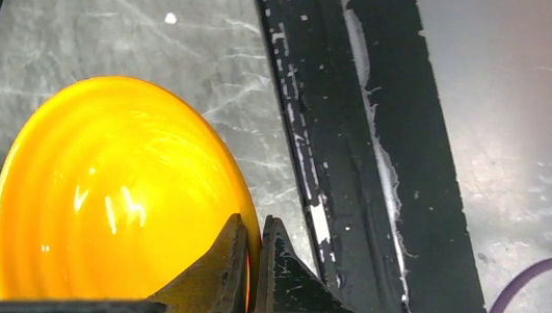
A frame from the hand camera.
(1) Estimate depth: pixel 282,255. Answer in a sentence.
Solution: From the viewpoint of this photo, pixel 282,255 is 4.1 inches away.
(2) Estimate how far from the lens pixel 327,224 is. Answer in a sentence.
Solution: Pixel 327,224 sits 14.4 inches from the camera.
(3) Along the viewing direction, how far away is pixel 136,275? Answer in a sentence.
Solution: Relative to the camera, pixel 136,275 sits at a depth of 7.3 inches.
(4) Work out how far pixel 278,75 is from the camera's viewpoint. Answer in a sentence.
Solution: Pixel 278,75 is at a depth of 14.5 inches.
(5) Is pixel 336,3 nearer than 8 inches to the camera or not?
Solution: No.
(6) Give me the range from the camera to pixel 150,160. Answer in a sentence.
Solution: The range from the camera to pixel 150,160 is 7.1 inches.
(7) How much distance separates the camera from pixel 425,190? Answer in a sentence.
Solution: From the lens, pixel 425,190 is about 13.6 inches away.
